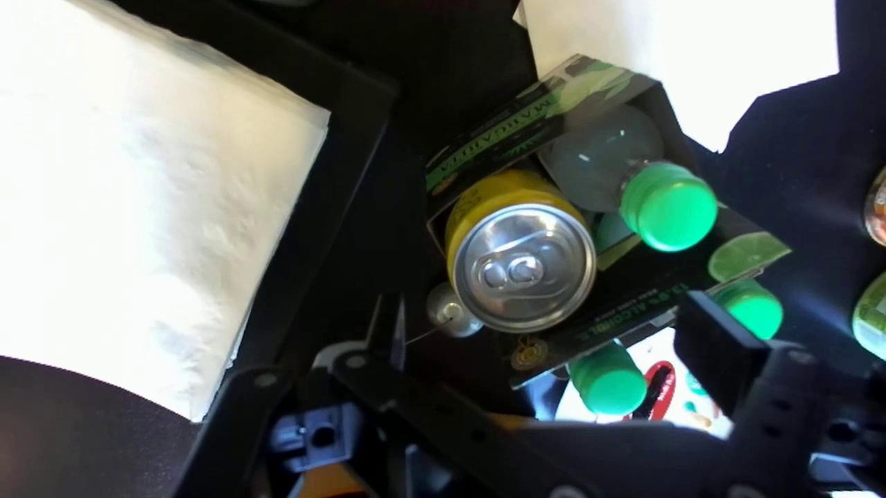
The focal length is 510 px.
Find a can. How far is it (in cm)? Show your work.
Location: (521, 256)
Opposite edges: (481, 180), (553, 323)
Span in pixels = sqrt((553 - 481)^2 + (323 - 180)^2) = 160 px
True span ≈ 6.5 cm
Depth = focal length * true span / span in pixels = 510 * 6.5 / 160 = 20.7 cm
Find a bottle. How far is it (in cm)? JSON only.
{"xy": [607, 168], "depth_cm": 22.4}
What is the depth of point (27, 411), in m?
0.369
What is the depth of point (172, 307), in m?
0.244
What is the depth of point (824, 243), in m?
0.366
